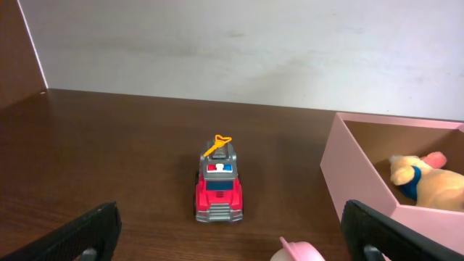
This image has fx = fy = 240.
measured fingertip distance to the toy truck seen at (x=218, y=185):
19 centimeters
